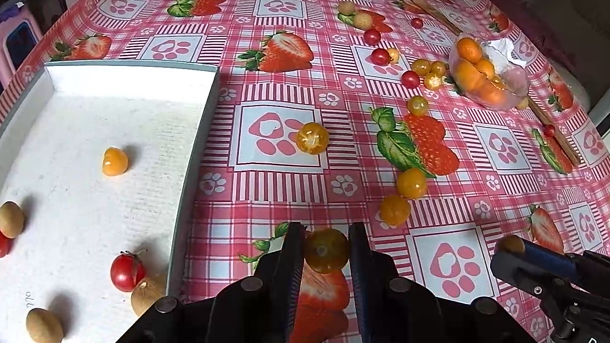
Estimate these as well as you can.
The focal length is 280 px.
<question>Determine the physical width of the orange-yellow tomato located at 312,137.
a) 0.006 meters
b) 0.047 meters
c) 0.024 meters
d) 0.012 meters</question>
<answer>c)</answer>
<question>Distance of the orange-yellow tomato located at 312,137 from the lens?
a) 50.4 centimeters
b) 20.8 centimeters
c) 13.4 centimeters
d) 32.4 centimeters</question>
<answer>b)</answer>
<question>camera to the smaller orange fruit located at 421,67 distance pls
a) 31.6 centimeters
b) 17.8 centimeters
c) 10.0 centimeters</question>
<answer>a)</answer>
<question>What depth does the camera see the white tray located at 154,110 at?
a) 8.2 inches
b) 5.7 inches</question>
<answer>a)</answer>
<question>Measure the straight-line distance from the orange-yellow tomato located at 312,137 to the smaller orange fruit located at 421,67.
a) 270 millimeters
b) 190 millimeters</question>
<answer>b)</answer>
